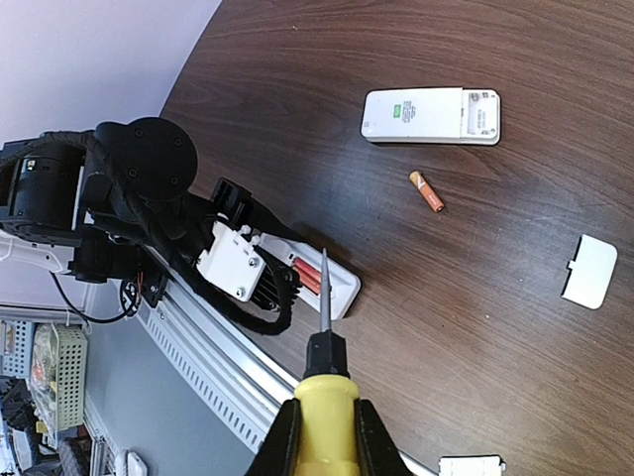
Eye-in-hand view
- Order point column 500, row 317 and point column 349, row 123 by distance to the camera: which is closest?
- Point column 500, row 317.
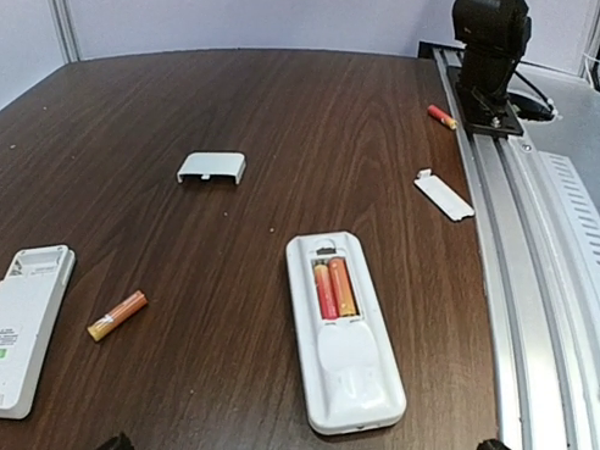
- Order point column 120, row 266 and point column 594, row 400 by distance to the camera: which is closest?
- Point column 594, row 400.
